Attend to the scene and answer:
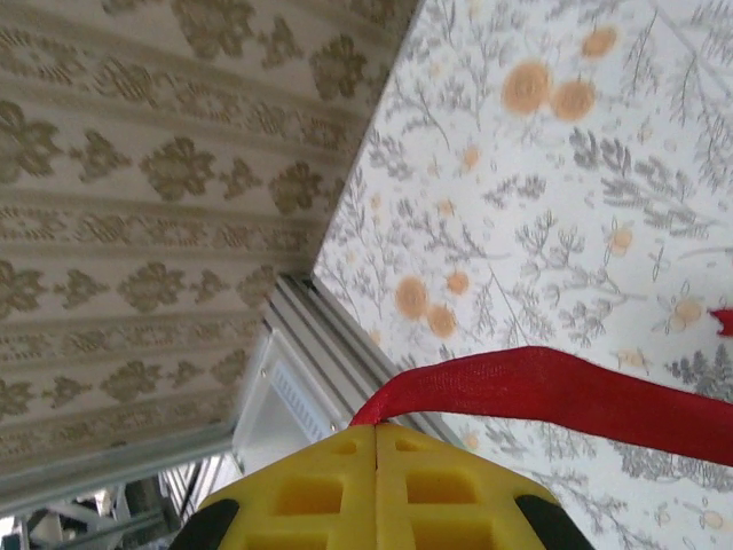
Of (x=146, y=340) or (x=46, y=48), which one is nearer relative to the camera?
(x=46, y=48)

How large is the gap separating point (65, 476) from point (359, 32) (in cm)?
62.7

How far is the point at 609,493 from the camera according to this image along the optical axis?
0.300 meters

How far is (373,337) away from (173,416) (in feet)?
1.158

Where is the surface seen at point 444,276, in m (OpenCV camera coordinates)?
(0.067, 0.002, 0.398)

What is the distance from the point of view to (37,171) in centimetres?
37.0

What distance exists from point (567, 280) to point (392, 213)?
7.30 inches

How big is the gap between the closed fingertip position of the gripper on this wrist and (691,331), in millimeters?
258

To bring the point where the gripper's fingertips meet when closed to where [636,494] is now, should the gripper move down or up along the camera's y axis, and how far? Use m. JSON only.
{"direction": "down", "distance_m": 0.108}

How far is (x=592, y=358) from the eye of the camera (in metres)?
0.308

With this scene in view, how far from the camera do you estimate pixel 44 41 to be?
32.7cm

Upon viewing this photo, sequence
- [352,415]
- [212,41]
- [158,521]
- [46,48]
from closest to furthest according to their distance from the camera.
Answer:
[46,48]
[212,41]
[352,415]
[158,521]

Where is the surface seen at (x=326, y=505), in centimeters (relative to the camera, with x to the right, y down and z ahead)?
(-0.7, 3.8, 7.2)

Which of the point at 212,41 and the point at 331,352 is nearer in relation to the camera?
the point at 212,41

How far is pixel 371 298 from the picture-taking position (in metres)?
0.467

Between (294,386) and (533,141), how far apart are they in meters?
0.402

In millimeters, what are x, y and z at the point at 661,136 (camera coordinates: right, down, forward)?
(182, -86, 277)

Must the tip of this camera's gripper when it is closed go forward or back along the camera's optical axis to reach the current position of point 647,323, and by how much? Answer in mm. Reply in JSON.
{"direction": "forward", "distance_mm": 189}

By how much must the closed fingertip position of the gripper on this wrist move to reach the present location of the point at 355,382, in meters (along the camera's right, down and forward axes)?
(-0.017, 0.081, 0.394)

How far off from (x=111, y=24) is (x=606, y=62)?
14.47 inches

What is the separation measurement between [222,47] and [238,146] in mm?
95

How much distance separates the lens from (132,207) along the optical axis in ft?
1.423

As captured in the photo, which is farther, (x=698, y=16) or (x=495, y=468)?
(x=698, y=16)

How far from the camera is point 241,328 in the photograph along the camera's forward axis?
24.09 inches

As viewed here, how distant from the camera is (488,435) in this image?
36.7cm

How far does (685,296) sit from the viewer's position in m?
0.268

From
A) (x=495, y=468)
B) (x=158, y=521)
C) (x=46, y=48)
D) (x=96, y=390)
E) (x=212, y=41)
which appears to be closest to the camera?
(x=495, y=468)
